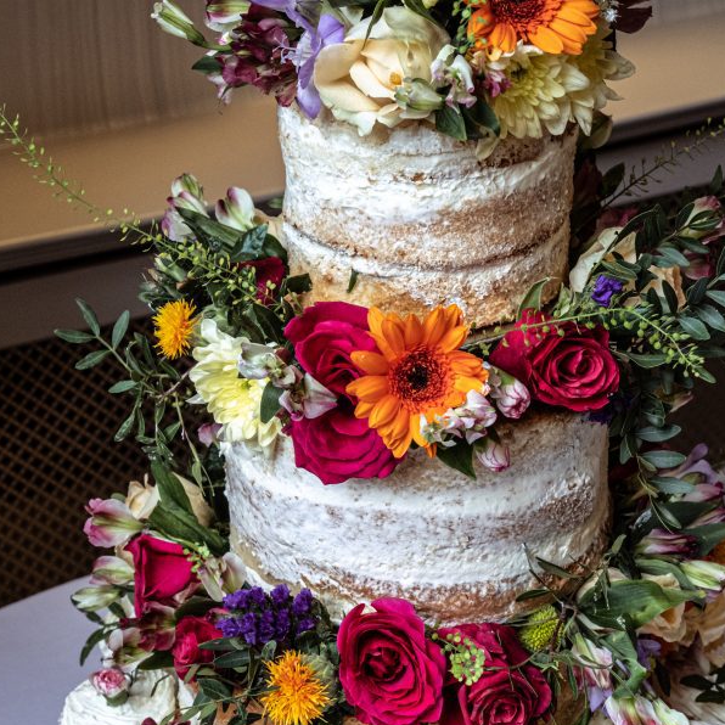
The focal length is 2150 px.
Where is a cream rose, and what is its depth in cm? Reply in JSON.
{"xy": [378, 68], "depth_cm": 99.1}
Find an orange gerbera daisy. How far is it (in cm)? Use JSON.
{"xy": [412, 374], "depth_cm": 101.8}
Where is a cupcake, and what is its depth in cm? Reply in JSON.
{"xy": [113, 721], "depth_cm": 124.2}
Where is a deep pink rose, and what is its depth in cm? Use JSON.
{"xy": [391, 668], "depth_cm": 106.2}
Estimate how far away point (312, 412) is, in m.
1.024
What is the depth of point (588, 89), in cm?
101.9
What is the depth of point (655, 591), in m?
1.076
